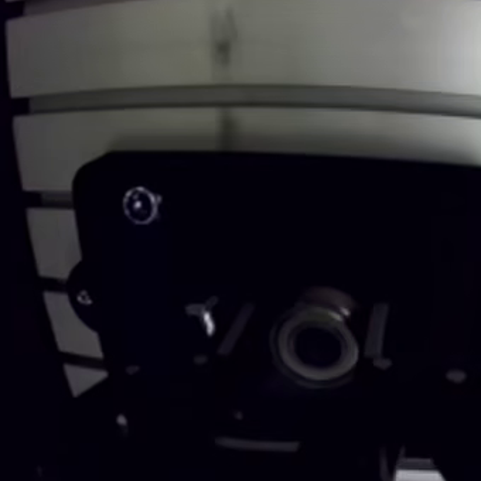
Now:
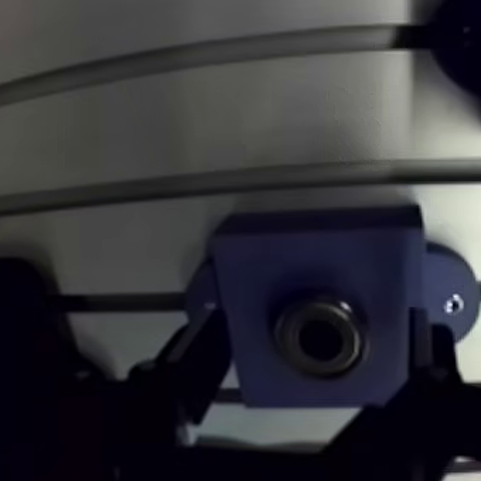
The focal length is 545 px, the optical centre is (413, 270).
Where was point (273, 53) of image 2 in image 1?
out of view
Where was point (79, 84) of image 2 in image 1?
out of view
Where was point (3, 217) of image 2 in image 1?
out of view
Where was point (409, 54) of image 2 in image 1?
out of view
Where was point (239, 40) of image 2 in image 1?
out of view
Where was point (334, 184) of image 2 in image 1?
out of view
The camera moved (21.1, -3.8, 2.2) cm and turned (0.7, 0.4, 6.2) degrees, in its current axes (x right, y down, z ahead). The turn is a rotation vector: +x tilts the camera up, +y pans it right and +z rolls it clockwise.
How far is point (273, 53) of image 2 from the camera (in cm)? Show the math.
Match in image 1: out of view, so can't triangulate
Estimated depth: about 18.4 cm
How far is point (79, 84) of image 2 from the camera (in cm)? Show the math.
Match in image 1: out of view, so can't triangulate
Estimated depth: about 18.2 cm
